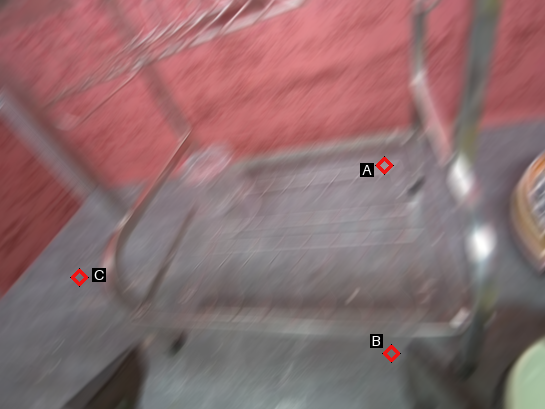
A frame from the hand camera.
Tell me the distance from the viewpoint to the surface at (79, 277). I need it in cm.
50.1 cm
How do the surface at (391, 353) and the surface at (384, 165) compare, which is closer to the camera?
the surface at (391, 353)
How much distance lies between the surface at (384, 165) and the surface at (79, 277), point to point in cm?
57.4 cm
